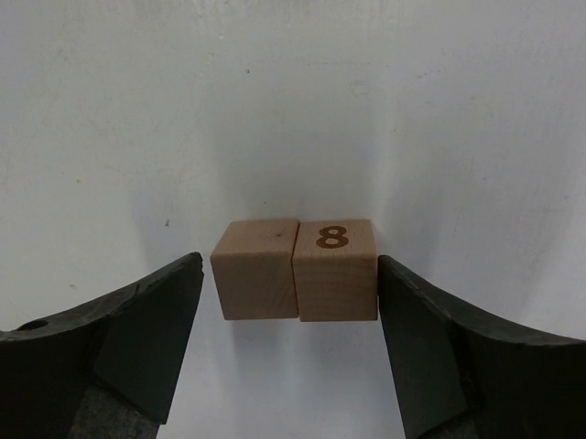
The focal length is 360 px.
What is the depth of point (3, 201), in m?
0.16
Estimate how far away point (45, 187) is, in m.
0.16
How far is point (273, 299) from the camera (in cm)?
13.5
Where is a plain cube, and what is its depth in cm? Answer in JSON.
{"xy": [255, 270], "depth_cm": 13.1}
